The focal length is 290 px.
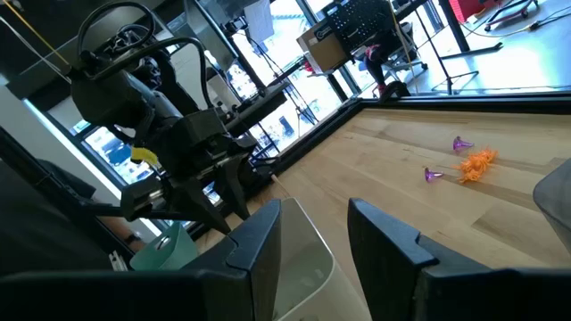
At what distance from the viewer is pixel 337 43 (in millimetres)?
2321

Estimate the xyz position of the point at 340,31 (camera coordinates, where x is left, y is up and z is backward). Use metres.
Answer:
(-0.389, 1.019, -2.270)

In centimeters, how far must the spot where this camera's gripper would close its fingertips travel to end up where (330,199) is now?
39.9

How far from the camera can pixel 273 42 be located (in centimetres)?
348.0

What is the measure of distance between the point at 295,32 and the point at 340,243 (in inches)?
138.57

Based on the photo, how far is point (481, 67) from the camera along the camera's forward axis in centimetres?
255.0

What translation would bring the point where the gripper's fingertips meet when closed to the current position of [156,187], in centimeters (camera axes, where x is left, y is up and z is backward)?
(15.1, -0.9, -19.2)

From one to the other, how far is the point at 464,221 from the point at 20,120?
4.184 m

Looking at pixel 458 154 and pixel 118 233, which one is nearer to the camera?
pixel 458 154

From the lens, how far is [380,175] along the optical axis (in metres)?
0.470

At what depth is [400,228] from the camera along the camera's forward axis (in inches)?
3.08

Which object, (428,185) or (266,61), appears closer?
(428,185)

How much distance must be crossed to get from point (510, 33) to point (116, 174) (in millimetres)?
4533

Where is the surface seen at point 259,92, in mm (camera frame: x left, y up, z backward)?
(149, 322, -1356)

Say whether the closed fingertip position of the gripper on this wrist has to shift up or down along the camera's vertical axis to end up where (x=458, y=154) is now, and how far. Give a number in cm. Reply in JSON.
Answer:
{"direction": "up", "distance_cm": 2.7}

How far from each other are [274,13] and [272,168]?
3.195 metres

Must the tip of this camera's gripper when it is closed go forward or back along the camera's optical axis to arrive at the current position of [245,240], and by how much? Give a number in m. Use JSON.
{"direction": "back", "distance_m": 0.039}

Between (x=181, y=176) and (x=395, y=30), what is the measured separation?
8.172 feet

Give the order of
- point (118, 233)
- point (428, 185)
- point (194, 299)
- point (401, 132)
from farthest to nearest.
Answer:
point (118, 233)
point (401, 132)
point (428, 185)
point (194, 299)

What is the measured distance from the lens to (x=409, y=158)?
456mm

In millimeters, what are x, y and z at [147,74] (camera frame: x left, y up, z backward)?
(180, 109, -362)

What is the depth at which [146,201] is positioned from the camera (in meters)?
0.303

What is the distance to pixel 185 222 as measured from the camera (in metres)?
0.777

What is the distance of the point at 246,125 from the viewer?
3.871 feet

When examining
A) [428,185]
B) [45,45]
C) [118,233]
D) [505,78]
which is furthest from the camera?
[45,45]

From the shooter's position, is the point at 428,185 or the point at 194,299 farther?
the point at 428,185

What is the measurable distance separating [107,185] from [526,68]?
13.752ft
